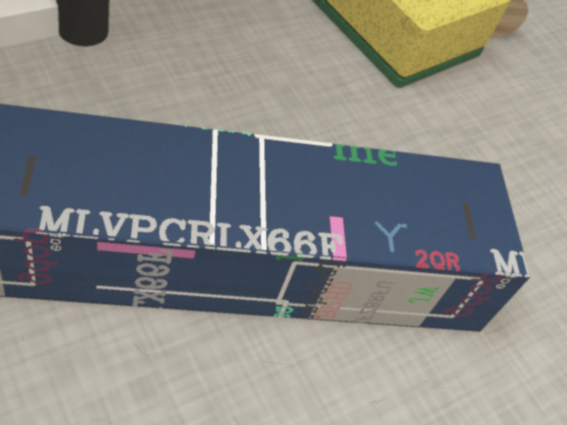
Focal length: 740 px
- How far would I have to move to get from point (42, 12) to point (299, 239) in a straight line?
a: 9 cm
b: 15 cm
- b: 15 cm
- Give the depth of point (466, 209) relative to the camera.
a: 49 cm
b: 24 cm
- b: 24 cm
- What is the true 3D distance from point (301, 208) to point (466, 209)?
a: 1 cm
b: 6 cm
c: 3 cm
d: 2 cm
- b: 6 cm
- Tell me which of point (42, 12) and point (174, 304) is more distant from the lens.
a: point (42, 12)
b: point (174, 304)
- a: point (42, 12)
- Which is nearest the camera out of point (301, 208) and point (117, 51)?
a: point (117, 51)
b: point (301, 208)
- b: point (301, 208)
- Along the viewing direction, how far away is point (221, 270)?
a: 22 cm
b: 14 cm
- a: 22 cm
